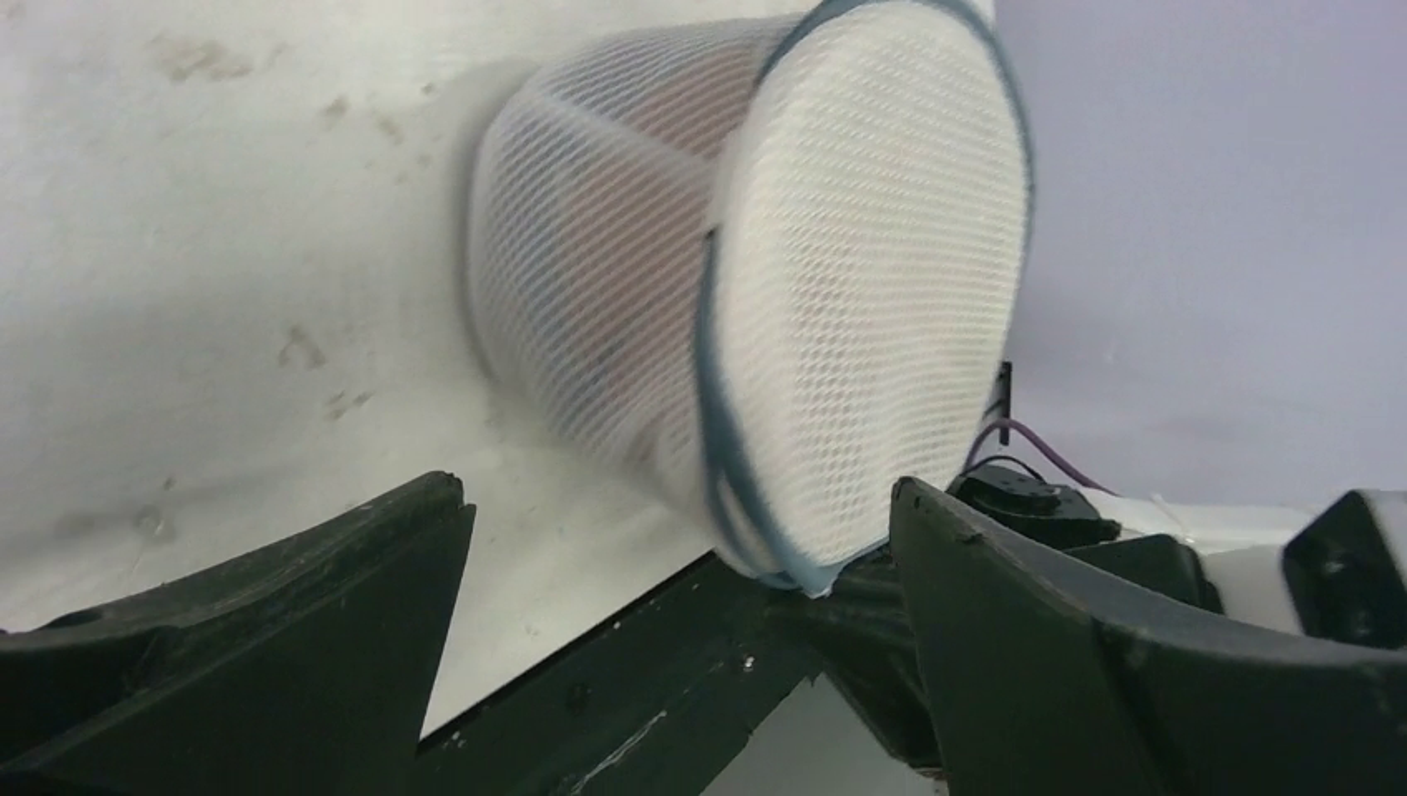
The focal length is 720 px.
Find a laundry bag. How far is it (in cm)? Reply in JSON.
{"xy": [749, 206], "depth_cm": 16.3}
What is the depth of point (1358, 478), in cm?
59.7
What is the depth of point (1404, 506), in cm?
17.8
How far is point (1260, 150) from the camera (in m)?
0.579
